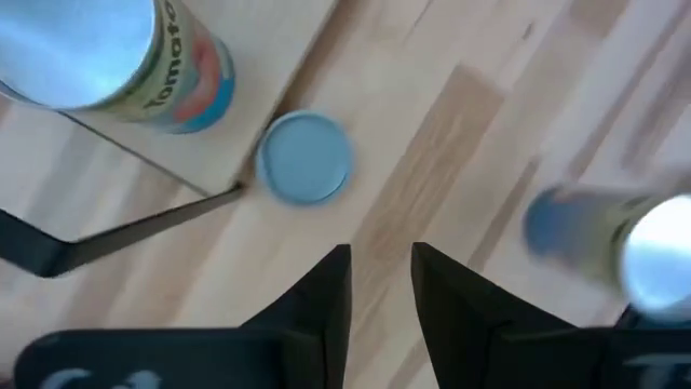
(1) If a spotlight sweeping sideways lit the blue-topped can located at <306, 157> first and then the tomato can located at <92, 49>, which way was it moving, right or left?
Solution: left
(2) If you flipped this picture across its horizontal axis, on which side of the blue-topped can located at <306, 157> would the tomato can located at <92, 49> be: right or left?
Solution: left
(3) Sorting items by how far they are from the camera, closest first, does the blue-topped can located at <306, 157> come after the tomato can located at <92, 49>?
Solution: yes
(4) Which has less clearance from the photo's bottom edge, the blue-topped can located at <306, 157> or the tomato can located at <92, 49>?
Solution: the blue-topped can
